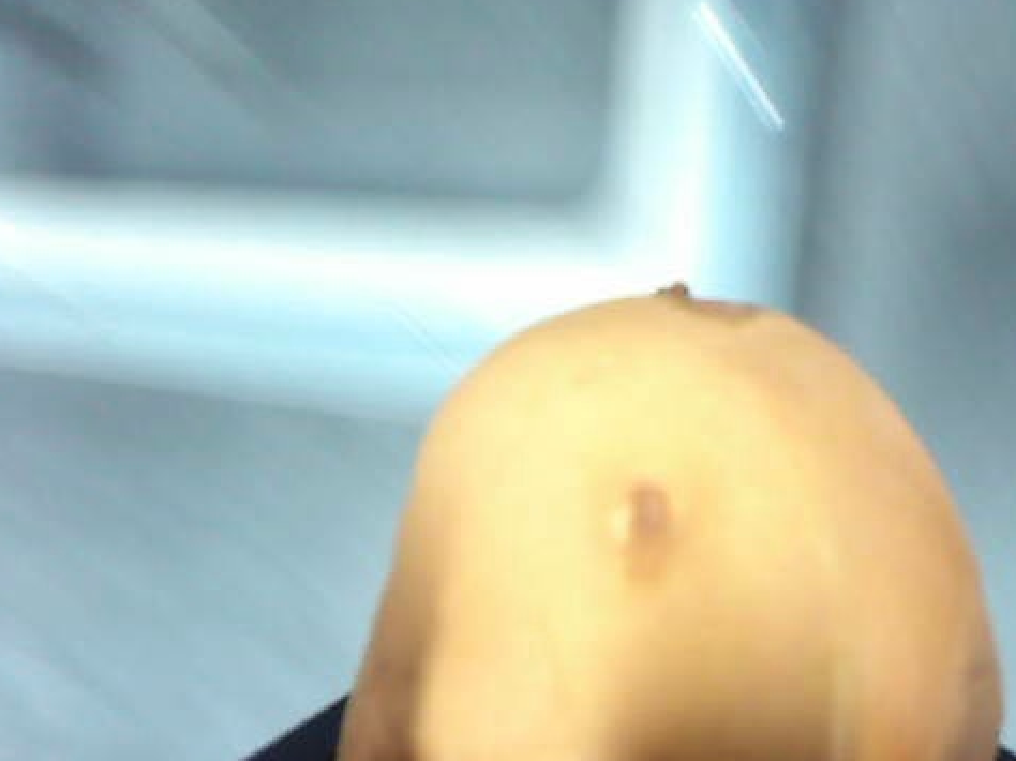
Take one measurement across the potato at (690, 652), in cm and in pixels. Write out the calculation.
Physical span ≈ 5.6 cm
Opposite edges: (367, 652), (995, 652)
Span in pixels = 995 − 367 = 628 px
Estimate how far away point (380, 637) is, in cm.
8.6
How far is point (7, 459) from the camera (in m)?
0.360
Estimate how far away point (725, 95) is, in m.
0.290
